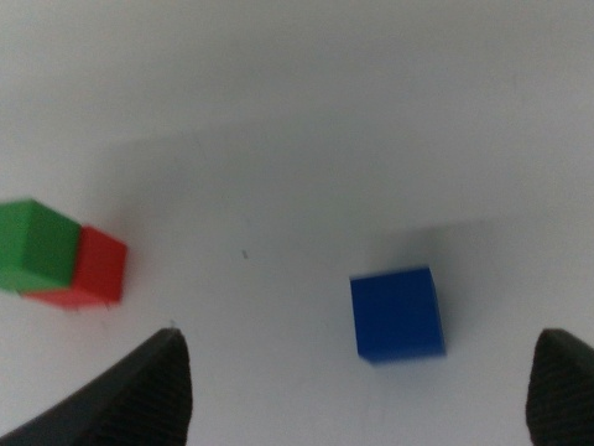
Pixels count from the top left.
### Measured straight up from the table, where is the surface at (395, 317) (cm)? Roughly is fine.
7cm.

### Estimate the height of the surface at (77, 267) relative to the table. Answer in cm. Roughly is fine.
6cm.

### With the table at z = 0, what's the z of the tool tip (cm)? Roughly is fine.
27cm.

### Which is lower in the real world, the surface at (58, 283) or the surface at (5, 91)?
The surface at (5, 91).

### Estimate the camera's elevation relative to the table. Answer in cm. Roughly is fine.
39cm.

